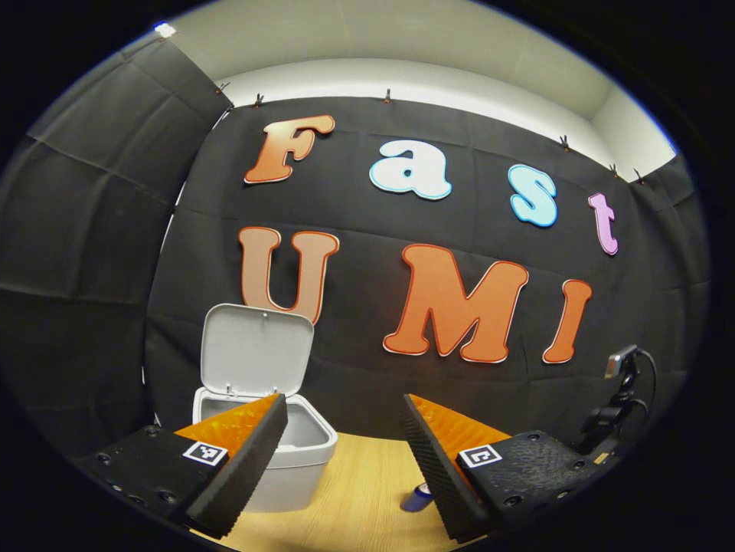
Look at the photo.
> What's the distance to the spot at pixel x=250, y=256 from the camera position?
roughly 0.679 meters
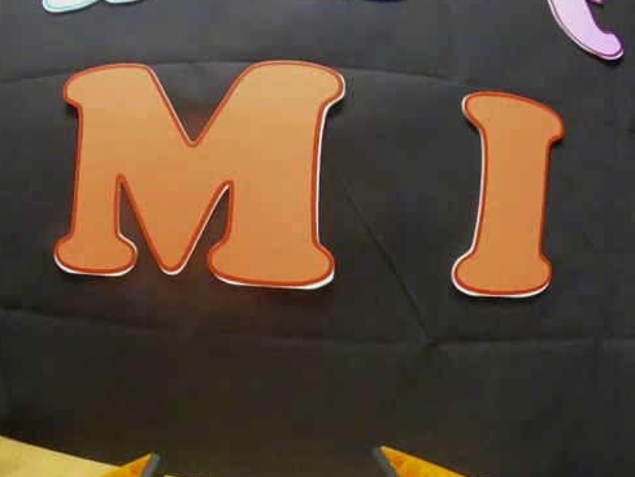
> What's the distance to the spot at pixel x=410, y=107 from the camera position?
roughly 0.485 meters
